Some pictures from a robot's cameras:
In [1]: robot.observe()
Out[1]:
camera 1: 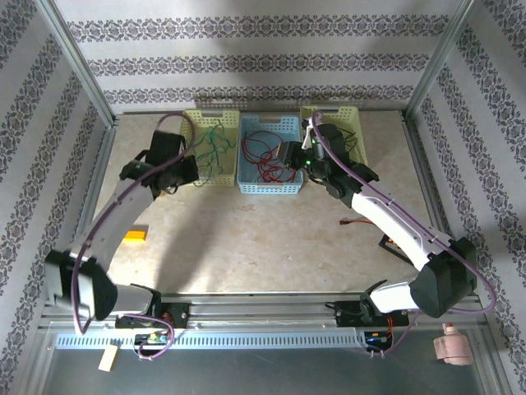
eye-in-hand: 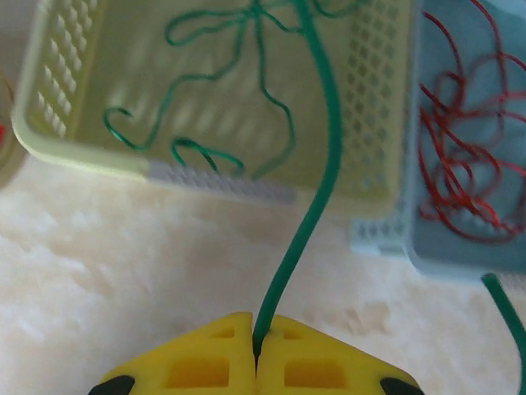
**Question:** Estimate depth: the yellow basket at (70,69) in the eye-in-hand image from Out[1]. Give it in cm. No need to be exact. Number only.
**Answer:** 23

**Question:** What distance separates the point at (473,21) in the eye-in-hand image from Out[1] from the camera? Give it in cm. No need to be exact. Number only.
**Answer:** 38

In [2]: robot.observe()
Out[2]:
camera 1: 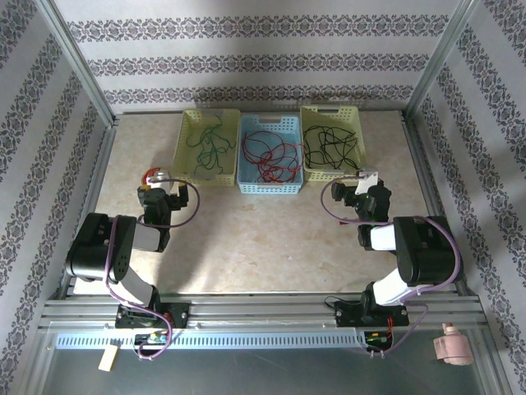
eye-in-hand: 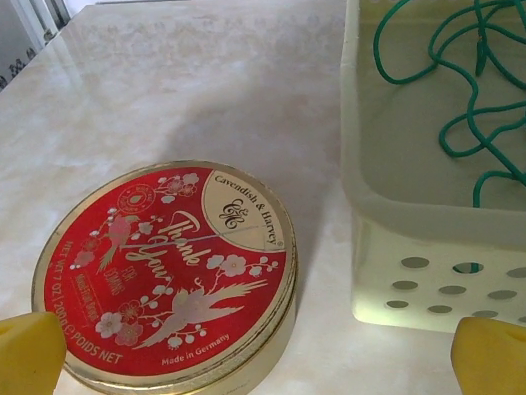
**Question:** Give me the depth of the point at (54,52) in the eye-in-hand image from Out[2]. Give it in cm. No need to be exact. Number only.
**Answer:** 35

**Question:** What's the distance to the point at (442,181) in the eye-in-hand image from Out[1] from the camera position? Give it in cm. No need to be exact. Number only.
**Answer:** 35

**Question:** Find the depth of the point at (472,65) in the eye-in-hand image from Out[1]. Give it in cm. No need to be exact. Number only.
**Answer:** 38

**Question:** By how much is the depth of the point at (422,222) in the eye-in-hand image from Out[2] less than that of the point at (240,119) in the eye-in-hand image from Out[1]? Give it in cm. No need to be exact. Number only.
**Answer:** 20

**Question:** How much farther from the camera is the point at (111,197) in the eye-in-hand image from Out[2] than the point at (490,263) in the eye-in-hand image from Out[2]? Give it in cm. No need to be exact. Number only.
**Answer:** 6

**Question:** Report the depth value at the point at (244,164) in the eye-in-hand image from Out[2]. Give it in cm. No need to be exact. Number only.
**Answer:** 23

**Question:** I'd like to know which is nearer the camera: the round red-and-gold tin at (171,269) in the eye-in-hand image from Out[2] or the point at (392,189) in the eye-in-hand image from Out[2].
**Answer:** round red-and-gold tin at (171,269) in the eye-in-hand image from Out[2]

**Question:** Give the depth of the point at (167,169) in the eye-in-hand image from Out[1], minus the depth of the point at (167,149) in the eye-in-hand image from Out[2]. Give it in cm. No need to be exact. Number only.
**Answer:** -5

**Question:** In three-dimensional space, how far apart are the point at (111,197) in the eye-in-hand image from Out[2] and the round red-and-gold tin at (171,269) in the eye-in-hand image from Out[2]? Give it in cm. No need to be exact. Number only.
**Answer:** 5

